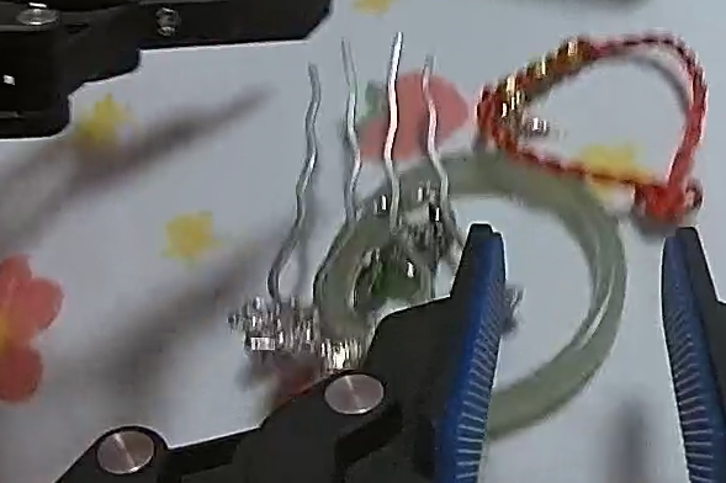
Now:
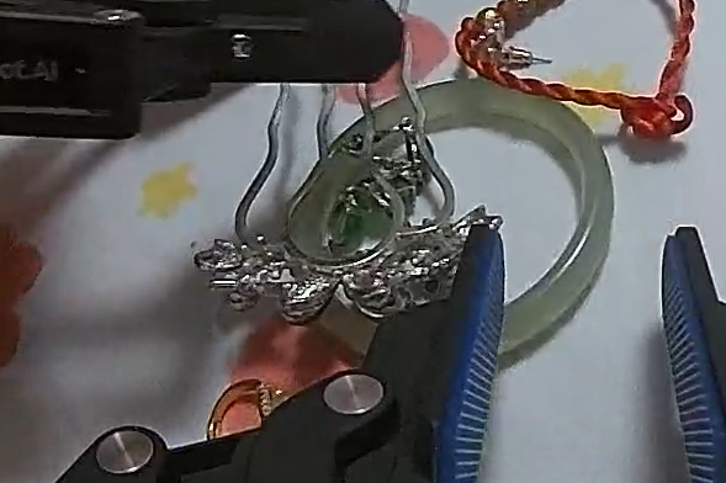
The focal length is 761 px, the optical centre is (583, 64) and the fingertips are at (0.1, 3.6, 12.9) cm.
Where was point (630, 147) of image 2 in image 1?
[642, 227]
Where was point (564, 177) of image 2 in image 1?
[580, 252]
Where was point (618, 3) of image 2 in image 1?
[632, 80]
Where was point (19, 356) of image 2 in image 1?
[40, 390]
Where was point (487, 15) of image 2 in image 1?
[507, 85]
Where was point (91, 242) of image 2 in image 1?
[113, 281]
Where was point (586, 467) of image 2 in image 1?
out of view
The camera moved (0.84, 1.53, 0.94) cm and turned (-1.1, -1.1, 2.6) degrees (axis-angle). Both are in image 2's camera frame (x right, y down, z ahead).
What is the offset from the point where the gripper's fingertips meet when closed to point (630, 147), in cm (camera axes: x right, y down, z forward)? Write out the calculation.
Match in image 1: (642, 227)
Lens distortion: small
Corrected for the turn = (642, 227) rotated by (1.1, 1.1, -2.6) degrees = (663, 209)
Parallax in y = 209 - 147 = 62 px
Pixels from centre = 209 - 64 = 145 px
Depth = (focal length * move down - pixels from centre * move ahead) / parallax = (761 * 1.53 - 145 * 0.94) / 62 = (1164.33 - 136.3) / 62 = 1028.03 / 62 = 16.6 cm
Right of the camera = (x - centre x) * depth / focal length = (630 - 583) * 16.6 / 761 = 1.0 cm
Down from the camera = (y - centre y) * depth / focal length = (147 - 64) * 16.6 / 761 = 1.8 cm
Offset = (right, down, depth) - fingertips = (1.0, 1.8, 16.6) - (0.1, 3.6, 12.9) = (0.9, -1.8, 3.7) cm
If I closed now, would that point be between the fingertips? no
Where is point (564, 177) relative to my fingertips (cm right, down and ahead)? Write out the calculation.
Match in image 1: (580, 252)
Lens distortion: small
Corrected for the turn = (580, 252) rotated by (1.1, 1.1, -2.6) degrees = (603, 236)
Parallax in y = 236 - 177 = 59 px
Pixels from centre = 236 - 64 = 172 px
Depth = (focal length * move down - pixels from centre * move ahead) / parallax = (761 * 1.53 - 172 * 0.94) / 59 = (1164.33 - 161.68) / 59 = 1002.65 / 59 = 17.0 cm
Right of the camera = (x - centre x) * depth / focal length = (564 - 583) * 17.0 / 761 = -0.4 cm
Down from the camera = (y - centre y) * depth / focal length = (177 - 64) * 17.0 / 761 = 2.5 cm
Offset = (right, down, depth) - fingertips = (-0.4, 2.5, 17.0) - (0.1, 3.6, 12.9) = (-0.5, -1.1, 4.1) cm
If I closed now, would that point be between the fingertips? no
